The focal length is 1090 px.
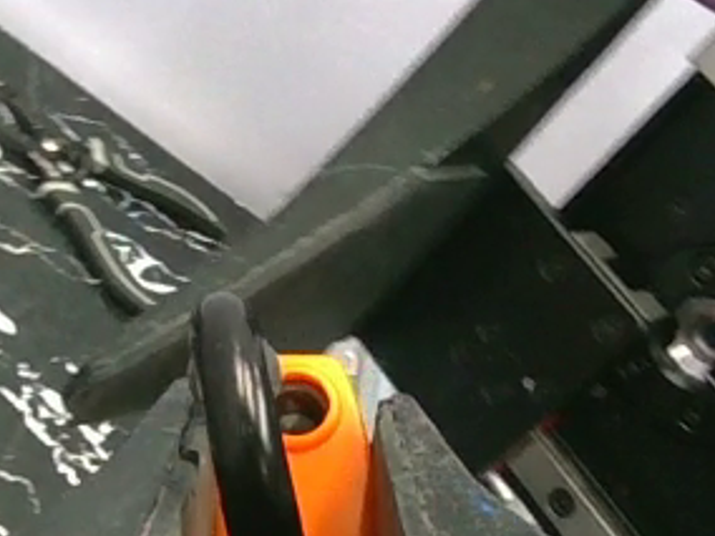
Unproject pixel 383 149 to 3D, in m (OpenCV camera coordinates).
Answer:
(0.004, -0.019, 0.181)

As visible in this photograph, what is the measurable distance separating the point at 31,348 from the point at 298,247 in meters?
0.401

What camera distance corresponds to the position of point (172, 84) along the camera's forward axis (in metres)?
0.737

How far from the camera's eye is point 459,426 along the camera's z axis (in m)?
0.200

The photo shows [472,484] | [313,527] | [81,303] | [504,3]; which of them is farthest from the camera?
[81,303]

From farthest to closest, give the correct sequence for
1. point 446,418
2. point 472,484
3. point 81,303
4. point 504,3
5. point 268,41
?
point 268,41 → point 81,303 → point 446,418 → point 504,3 → point 472,484

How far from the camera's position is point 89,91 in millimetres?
712

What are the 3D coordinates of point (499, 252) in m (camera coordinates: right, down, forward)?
(0.025, -0.003, 0.193)

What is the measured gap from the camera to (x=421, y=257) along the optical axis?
197 mm

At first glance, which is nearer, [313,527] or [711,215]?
[313,527]

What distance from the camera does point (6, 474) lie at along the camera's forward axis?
0.486 meters

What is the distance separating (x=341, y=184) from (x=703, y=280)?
0.064 meters

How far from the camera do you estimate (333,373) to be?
0.463 ft

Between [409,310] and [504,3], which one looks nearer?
[504,3]

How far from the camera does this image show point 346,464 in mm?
133

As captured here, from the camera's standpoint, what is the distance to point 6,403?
0.510 meters

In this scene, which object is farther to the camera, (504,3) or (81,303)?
(81,303)

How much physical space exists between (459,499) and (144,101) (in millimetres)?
663

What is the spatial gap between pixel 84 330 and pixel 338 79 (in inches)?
10.04

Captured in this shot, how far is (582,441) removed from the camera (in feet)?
0.648

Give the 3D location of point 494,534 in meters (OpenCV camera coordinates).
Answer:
(0.012, 0.023, 0.094)

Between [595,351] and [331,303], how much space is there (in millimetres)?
46

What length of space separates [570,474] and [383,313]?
4.4 cm
